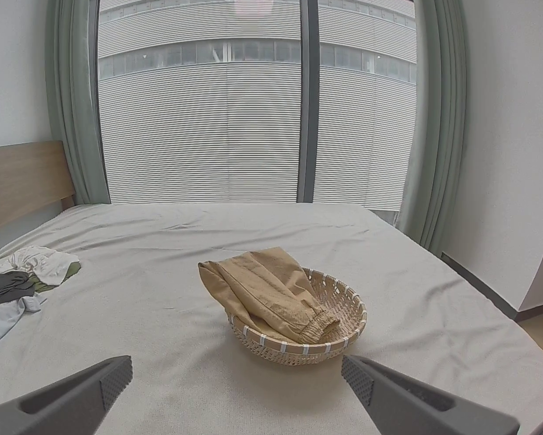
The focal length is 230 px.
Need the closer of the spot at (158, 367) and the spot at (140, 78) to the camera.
The spot at (158, 367)
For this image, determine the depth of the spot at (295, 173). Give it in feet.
About 5.1 feet
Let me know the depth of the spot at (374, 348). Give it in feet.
About 1.2 feet
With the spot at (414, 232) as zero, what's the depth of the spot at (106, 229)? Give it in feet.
About -2.1 feet
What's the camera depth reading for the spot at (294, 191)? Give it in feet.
About 5.2 feet
